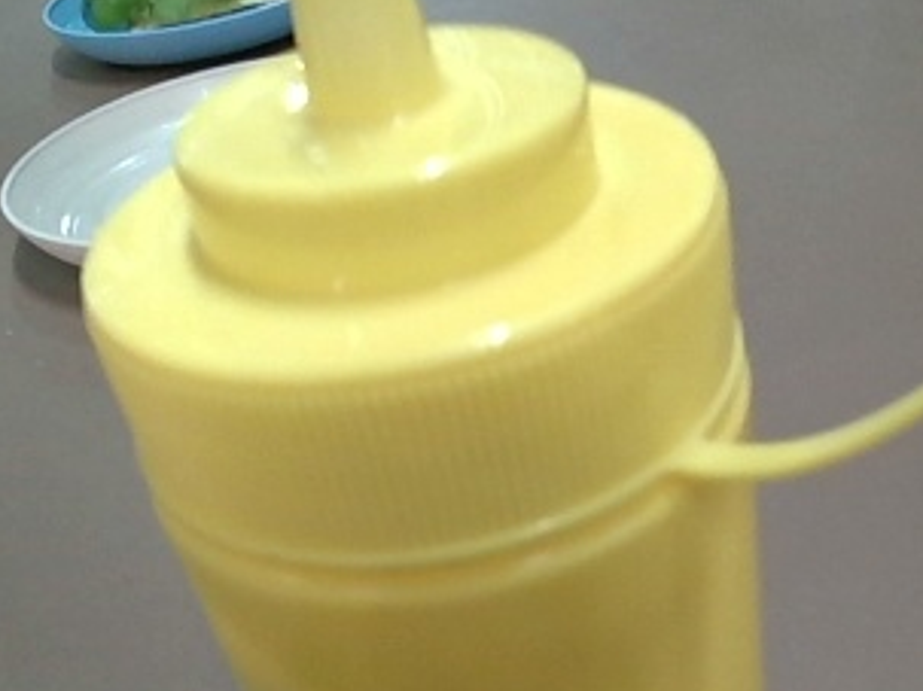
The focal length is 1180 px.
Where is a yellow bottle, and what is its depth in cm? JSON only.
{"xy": [412, 315], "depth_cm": 9.2}
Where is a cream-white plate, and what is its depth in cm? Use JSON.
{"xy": [68, 184], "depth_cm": 52.8}
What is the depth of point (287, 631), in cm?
10.6
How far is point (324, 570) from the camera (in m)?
0.099
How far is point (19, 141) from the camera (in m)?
0.615
